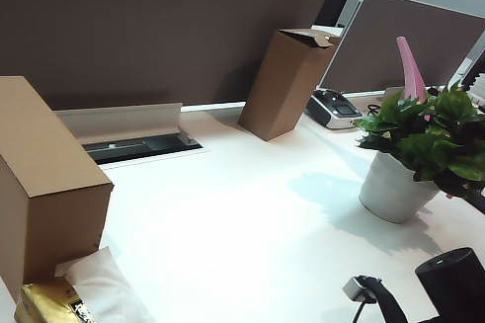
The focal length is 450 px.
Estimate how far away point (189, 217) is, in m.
0.765
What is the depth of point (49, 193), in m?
0.428
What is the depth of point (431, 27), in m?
1.536
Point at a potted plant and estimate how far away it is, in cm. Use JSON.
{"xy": [418, 152], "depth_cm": 84.7}
